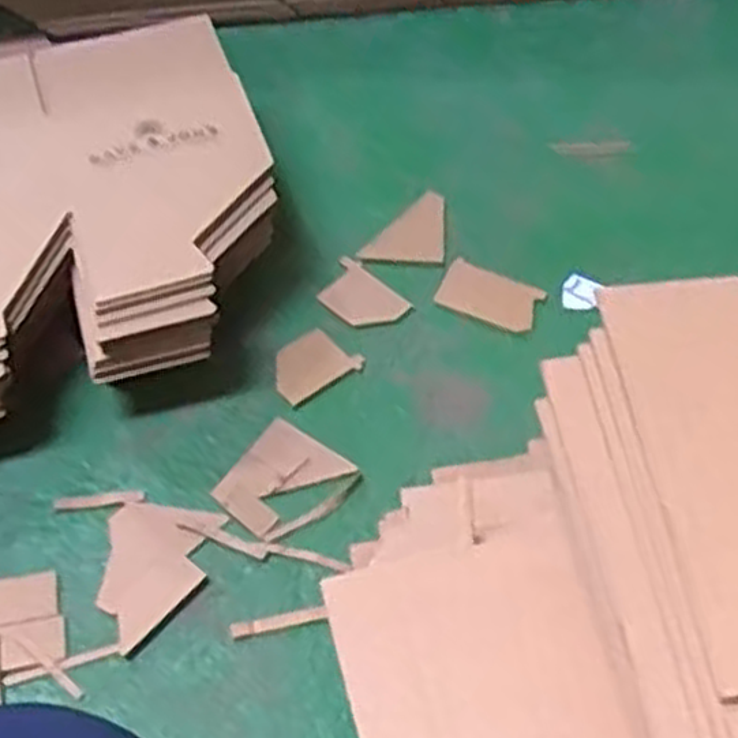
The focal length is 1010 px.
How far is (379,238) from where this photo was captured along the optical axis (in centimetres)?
109.0

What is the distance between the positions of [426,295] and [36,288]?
0.380 metres

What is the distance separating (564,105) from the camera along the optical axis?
130.5 cm

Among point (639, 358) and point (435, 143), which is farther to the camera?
point (435, 143)

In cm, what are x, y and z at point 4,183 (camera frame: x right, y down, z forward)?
(-37.8, -19.2, 104.9)

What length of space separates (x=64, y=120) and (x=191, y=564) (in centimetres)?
52.6

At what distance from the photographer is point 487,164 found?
1.205 metres

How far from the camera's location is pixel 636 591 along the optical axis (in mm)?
372

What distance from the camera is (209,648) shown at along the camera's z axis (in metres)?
0.796

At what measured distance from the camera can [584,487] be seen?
40.6 centimetres

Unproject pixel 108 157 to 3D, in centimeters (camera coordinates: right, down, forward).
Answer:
(-25.6, -20.7, 99.3)

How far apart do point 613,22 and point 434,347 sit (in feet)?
2.278

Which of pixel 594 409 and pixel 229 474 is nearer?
pixel 594 409

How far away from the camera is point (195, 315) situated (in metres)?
0.886

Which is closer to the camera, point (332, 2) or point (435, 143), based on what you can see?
point (435, 143)

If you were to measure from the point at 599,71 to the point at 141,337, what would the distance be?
2.587 ft

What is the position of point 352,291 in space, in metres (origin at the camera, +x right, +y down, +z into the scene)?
(-0.017, -0.079, 1.030)

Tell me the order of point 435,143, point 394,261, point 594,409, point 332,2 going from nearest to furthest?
point 594,409 < point 394,261 < point 435,143 < point 332,2

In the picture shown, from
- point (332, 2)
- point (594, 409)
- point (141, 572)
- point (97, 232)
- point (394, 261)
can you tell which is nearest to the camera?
point (594, 409)

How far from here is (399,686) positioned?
0.426 meters

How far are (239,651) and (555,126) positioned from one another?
792 mm

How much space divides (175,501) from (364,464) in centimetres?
17.3

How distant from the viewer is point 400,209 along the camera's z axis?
3.705 feet
